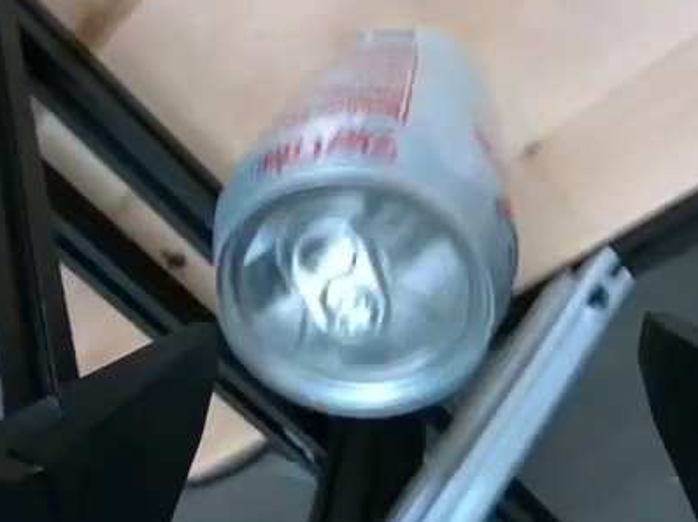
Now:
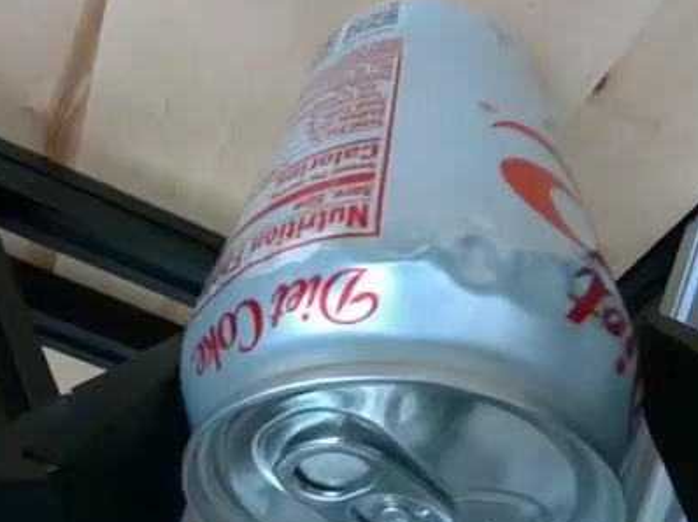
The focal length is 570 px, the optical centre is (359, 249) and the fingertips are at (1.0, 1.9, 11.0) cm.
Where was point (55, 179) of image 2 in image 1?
[77, 56]
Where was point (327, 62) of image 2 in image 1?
[361, 47]
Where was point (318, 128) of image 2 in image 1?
[361, 74]
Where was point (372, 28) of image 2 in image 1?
[398, 38]
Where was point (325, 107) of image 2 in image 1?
[365, 67]
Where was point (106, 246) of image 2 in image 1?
[98, 124]
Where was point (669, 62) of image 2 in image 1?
[581, 150]
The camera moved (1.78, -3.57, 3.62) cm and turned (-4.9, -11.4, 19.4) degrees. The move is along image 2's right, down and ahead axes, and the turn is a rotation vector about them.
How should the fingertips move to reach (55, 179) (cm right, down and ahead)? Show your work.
In image 1: (77, 56)
Lens distortion: small
Corrected for the turn = (77, 56) rotated by (4.9, 11.4, -19.4) degrees = (149, 101)
Parallax in x = 149 - 55 = 94 px
Pixels from centre = 149 - 359 = -210 px
Depth = (focal length × move right - pixels from centre × move ahead) / parallax = (570 × 1.78 - (-210) × 3.62) / 94 = (1014.6 - (-760.2)) / 94 = 1774.8 / 94 = 18.9 cm
Right of the camera = (x - centre x) × depth / focal length = (55 - 359) × 18.9 / 570 = -10.1 cm
Down from the camera = (y - centre y) × depth / focal length = (179 - 249) × 18.9 / 570 = -2.3 cm
From the fingertips = (right, down, depth) - fingertips = (-10.1, -2.3, 18.9) - (1.0, 1.9, 11.0) = (-11.1, -4.2, 7.9) cm
Would the fingertips close on that exact spot? no
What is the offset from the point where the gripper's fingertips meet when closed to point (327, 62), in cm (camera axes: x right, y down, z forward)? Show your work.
In image 1: (361, 47)
Lens distortion: small
Corrected for the turn = (361, 47) rotated by (4.9, 11.4, -19.4) degrees = (396, -19)
Parallax in y = -19 - 62 = -81 px
Pixels from centre = -19 - 249 = -268 px
Depth = (focal length × move down - pixels from centre × move ahead) / parallax = (570 × (-3.57) - (-268) × 3.62) / (-81) = (-2034.9 - (-970.16)) / (-81) = -1064.74 / (-81) = 13.1 cm
Right of the camera = (x - centre x) × depth / focal length = (327 - 359) × 13.1 / 570 = -0.7 cm
Down from the camera = (y - centre y) × depth / focal length = (62 - 249) × 13.1 / 570 = -4.3 cm
From the fingertips = (right, down, depth) - fingertips = (-0.7, -4.3, 13.1) - (1.0, 1.9, 11.0) = (-1.7, -6.2, 2.1) cm
Would the fingertips close on that exact spot? no
